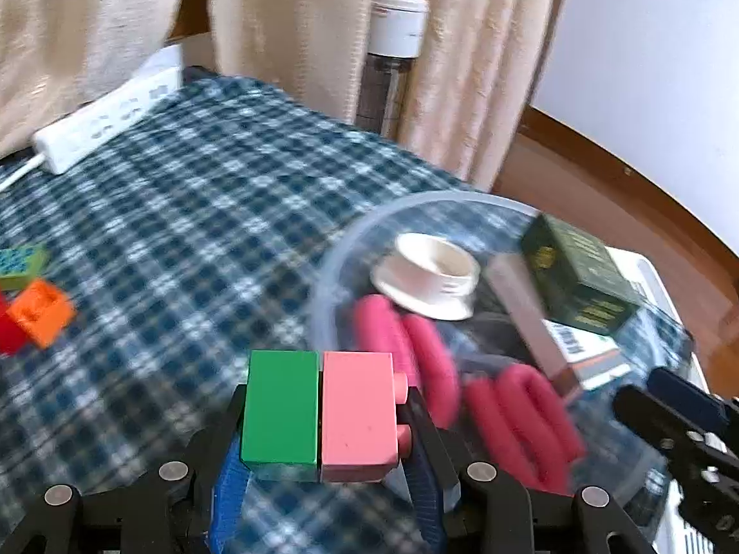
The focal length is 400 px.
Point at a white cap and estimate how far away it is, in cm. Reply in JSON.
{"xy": [430, 275], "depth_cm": 20.8}
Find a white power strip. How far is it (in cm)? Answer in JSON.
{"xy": [105, 123], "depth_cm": 33.6}
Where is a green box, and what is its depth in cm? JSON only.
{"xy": [582, 275], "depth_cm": 18.1}
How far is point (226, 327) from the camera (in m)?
0.22
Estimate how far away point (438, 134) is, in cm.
110.3
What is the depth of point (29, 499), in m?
0.14
